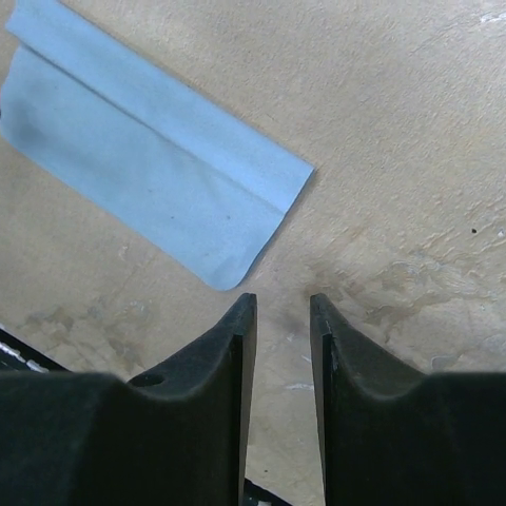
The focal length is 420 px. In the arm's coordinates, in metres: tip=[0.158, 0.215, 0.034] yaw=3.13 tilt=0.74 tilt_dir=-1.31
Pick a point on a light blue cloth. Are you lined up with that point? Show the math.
Light blue cloth: pixel (206, 187)
Spot straight below the gripper: (298, 285)
Offset right in the image: about -0.038 m
Offset up in the image: about 0.041 m
Image right, in the arm's axes = (cos(yaw), sin(yaw)) = (cos(3.13), sin(3.13)) = (-1.000, 0.012)
Image up, in the arm's axes = (-sin(yaw), cos(yaw)) = (-0.012, -1.000)
Move = offset right * image right + offset up * image up = -0.038 * (-1.000, 0.012) + 0.041 * (-0.012, -1.000) = (0.038, -0.041) m
Goal = tip + move = (0.158, 0.215) + (0.038, -0.041) = (0.196, 0.174) m
Length of the move = sqrt(0.038^2 + (-0.041)^2) = 0.056 m
Lined up (within 0.02 m)? 0.056 >= 0.02, so no
